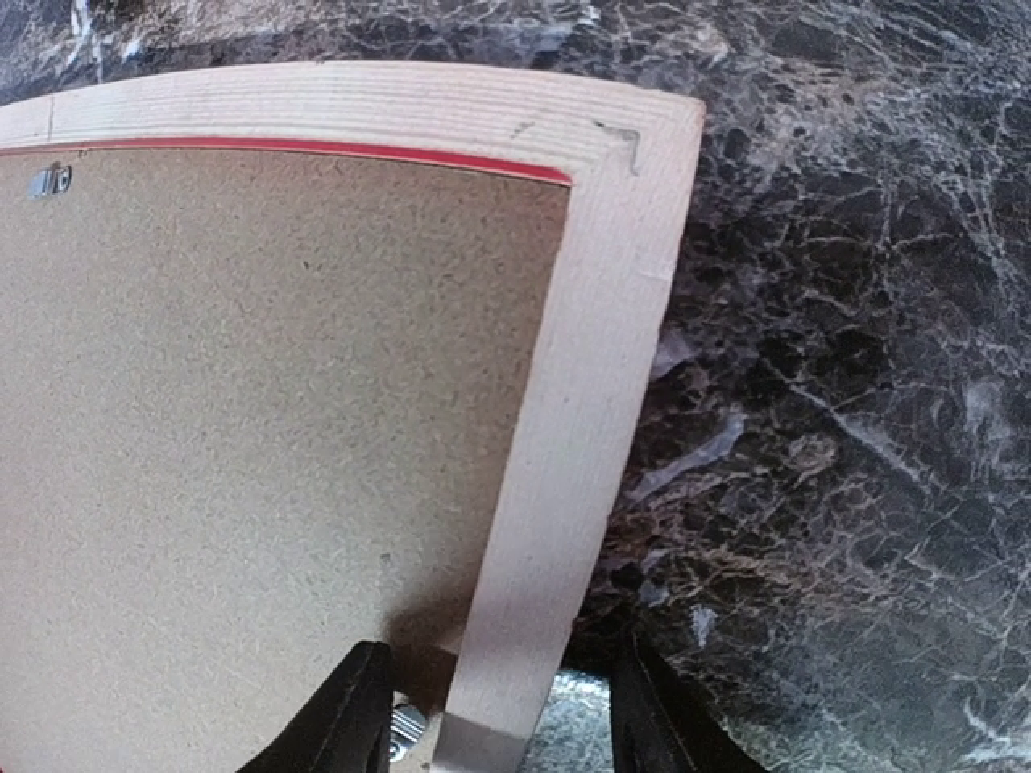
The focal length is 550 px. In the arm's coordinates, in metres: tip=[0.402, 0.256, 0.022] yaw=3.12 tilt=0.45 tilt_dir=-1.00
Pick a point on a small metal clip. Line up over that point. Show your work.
Small metal clip: at (52, 181)
Spot straight below the gripper: (503, 667)
Error right in the image: about -0.130 m
Error up in the image: about 0.109 m
Image right, in the arm's axes = (cos(yaw), sin(yaw)) = (cos(3.12), sin(3.12)) = (-1.000, 0.022)
Image up, in the arm's axes = (-sin(yaw), cos(yaw)) = (-0.022, -1.000)
Move = error right * image right + error up * image up = -0.130 * (-1.000, 0.022) + 0.109 * (-0.022, -1.000) = (0.128, -0.112) m
New position = tip + move = (0.402, 0.256) + (0.128, -0.112) = (0.530, 0.144) m
Length of the move = sqrt(0.128^2 + (-0.112)^2) = 0.170 m
Lined up before the move (within 0.02 m)? 0.170 >= 0.02, so no
